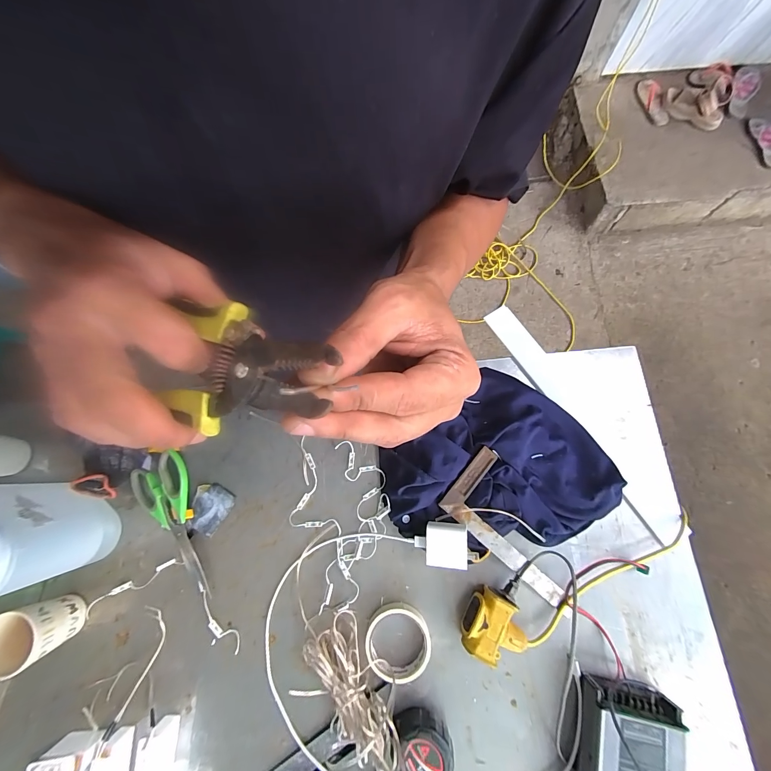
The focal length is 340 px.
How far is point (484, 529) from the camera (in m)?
0.48
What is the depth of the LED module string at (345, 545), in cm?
51.1
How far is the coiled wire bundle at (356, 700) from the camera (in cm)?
44.9
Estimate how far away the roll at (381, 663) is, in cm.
47.2
